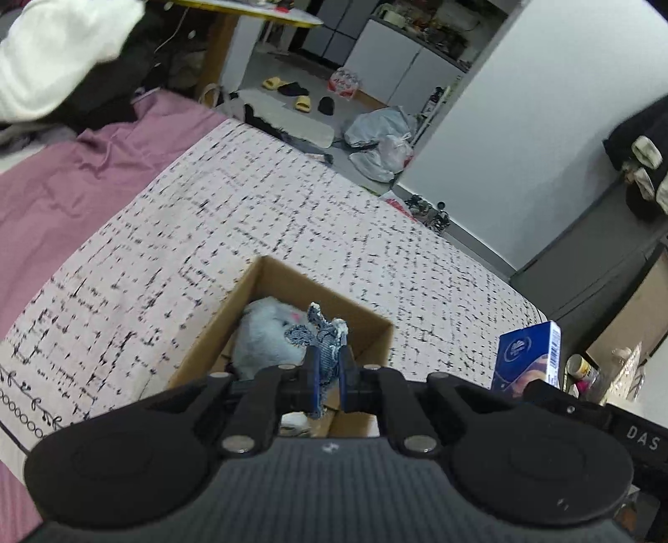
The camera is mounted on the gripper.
From the lens, the point at (161,293) is about 1.0 ft away.
The distance between the lens and the point at (374,56) is 6.7 ft.
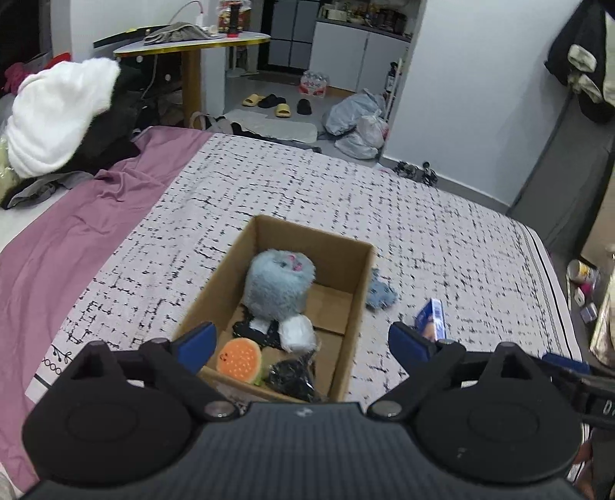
From the lens, the point at (268,33) is about 8.1 ft away.
The distance between the lens and the point at (327,148) is 5.3 ft.
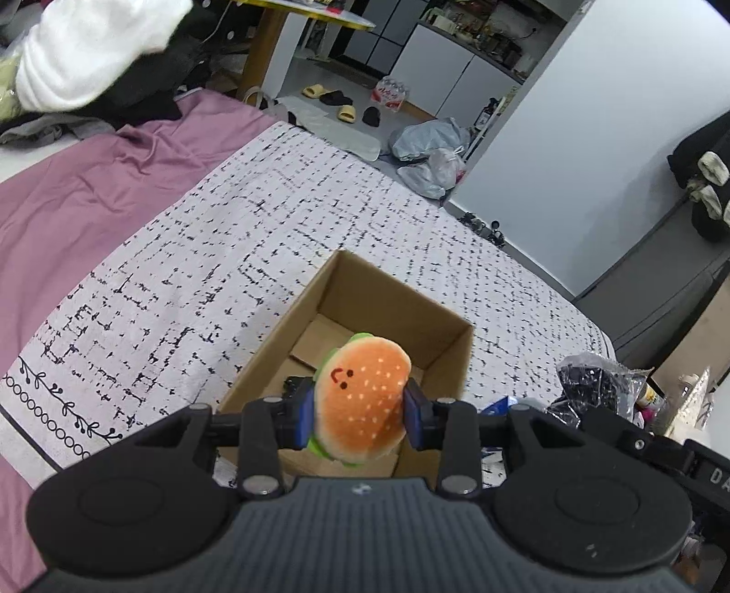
From the lens, the point at (341,203) is about 1.7 ft away.
The distance between the lens and the point at (177,287) is 1.0 ft.
